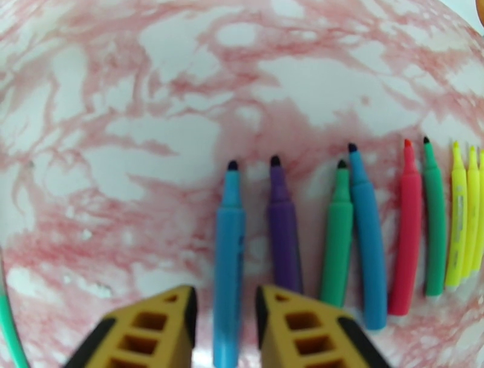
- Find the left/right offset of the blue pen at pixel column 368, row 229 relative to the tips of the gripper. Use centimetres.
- 7.7 centimetres right
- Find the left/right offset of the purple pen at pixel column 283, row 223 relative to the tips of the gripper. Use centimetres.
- 2.6 centimetres right
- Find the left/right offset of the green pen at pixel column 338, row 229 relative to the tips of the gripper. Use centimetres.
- 5.7 centimetres right
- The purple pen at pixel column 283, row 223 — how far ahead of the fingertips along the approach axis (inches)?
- 1.7 inches
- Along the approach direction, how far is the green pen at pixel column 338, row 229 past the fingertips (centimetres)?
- 4.0 centimetres
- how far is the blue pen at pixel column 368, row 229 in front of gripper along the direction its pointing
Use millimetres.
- 38 millimetres
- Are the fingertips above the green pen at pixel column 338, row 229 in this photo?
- no
